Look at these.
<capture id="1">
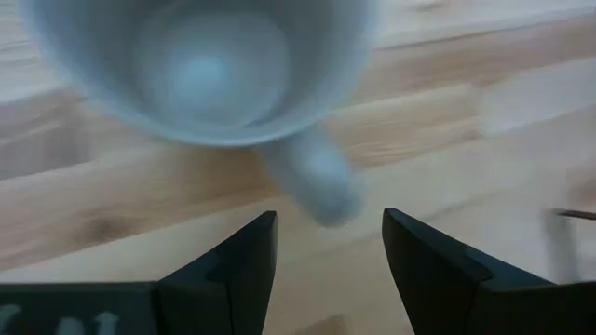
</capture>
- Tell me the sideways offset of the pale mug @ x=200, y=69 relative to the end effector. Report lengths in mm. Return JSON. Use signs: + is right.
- {"right_mm": -68}
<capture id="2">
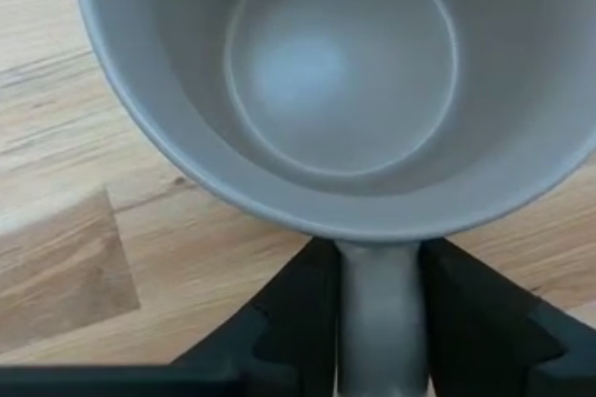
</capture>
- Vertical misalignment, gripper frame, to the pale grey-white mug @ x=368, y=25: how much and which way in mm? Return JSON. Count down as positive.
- {"down_mm": -41}
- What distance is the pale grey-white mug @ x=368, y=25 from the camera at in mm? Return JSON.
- {"answer_mm": 144}
